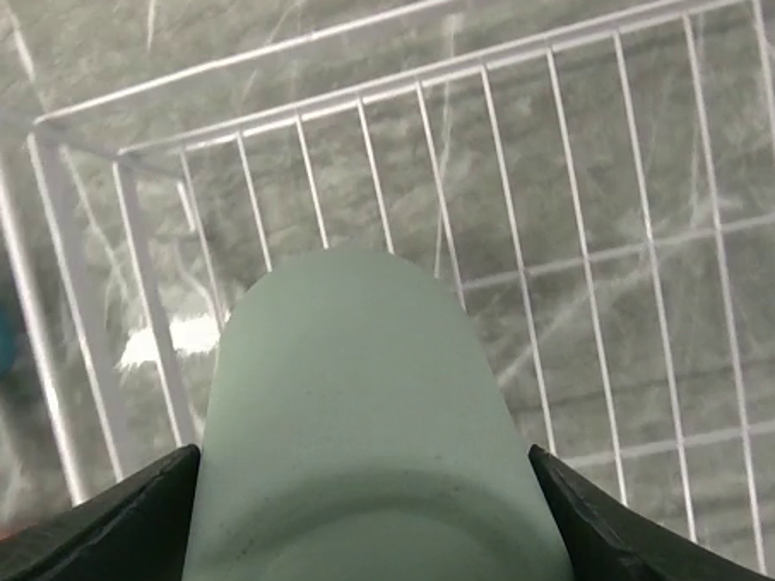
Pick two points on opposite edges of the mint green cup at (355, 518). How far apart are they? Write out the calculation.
True span: about 5.9 cm
Endpoints: (197, 496), (564, 548)
Apparent span = sqrt((564 - 197)^2 + (548 - 496)^2) = 371 px
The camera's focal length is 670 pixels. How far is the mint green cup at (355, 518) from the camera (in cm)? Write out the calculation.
Distance from the camera = focal length * true span / apparent span = 670 * 5.9 / 371 = 10.7 cm
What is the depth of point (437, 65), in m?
0.310
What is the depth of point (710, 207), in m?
0.309
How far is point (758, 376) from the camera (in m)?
0.319
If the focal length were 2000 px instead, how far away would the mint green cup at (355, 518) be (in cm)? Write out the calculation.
Distance from the camera = focal length * true span / apparent span = 2000 * 5.9 / 371 = 31.8 cm
